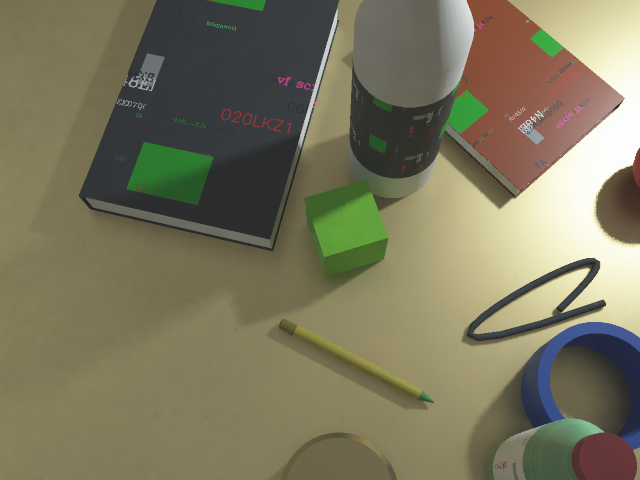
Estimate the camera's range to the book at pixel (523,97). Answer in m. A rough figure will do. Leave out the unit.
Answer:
0.62
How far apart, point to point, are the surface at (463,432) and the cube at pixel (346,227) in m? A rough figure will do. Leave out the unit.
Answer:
0.18
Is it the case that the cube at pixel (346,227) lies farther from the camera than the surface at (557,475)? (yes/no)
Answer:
Yes.
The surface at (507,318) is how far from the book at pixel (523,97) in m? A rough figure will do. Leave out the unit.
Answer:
0.20
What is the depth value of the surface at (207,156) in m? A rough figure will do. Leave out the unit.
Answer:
0.59
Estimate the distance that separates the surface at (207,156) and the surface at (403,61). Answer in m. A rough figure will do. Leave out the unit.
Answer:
0.22
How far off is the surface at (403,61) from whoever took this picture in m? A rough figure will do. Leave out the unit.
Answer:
0.42
